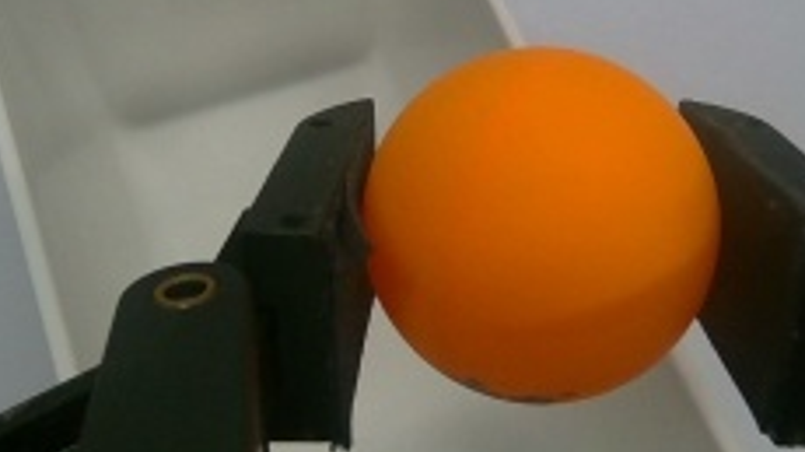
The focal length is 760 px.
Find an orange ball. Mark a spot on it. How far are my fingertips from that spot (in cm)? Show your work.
Where the fingertips would meet: at (516, 168), depth ≈ 11.2 cm
Orange ball: at (544, 215), depth ≈ 8.2 cm
Ahead = object depth − fingertip depth = 8.2 − 11.2 = -3.0 cm
Right of the fingertips ≈ 0.0 cm
Down from the fingertips ≈ 0.5 cm
Total distance = √(ahead² + right² + down²) = √((-3.0)² + 0.0² + 0.5²) = 3.0 cm
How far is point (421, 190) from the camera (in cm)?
8.7
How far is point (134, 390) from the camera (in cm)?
6.1
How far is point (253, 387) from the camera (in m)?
0.062
